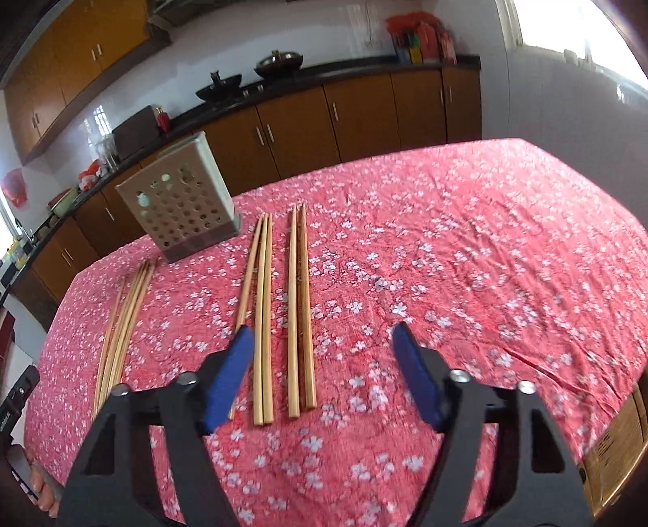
What's the distance to point 315,408 from the camera position, in millimeters? Leave out the unit.
Answer: 150
Along the viewing direction, how far away is the holder located at 182,203, in millimeters? Leave out the unit.
Answer: 277
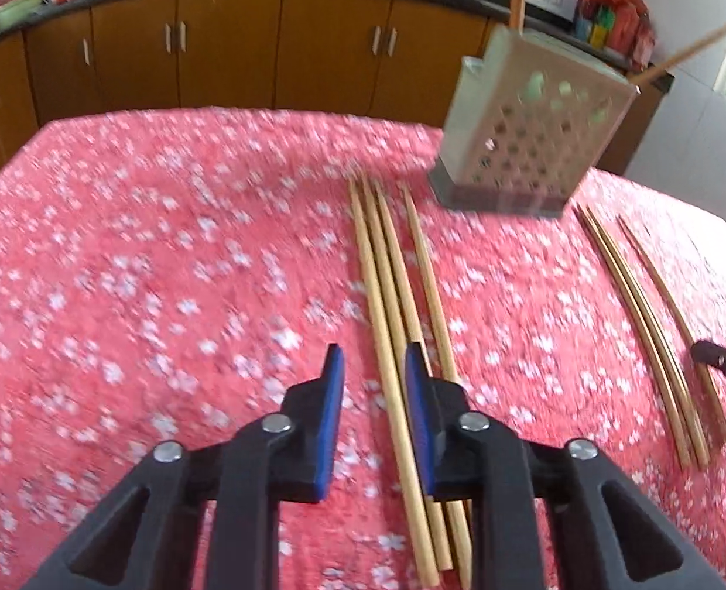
What's the distance to the holder located at 529,131 from the camera position, in millimeters? Leave out the unit.
Answer: 213
Along the viewing direction, how far away is point 160,61, in millimeters? Leave out the unit.
Answer: 952
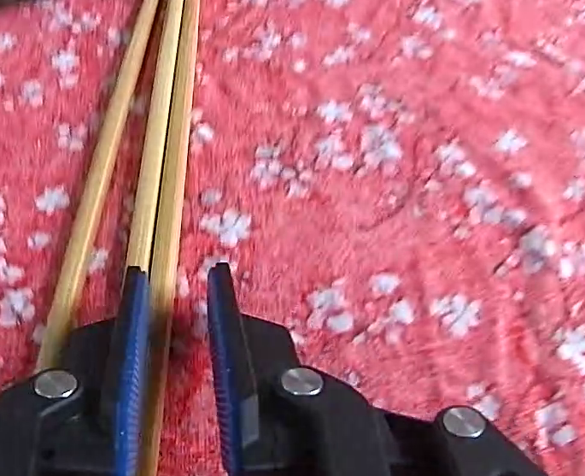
What's the distance to the group located at 155,143 from the camera position, in millimeters? Leave out the unit.
Answer: 155
Along the viewing direction, how far away is point 194,372, in millimeters? Leave out the unit.
Answer: 127
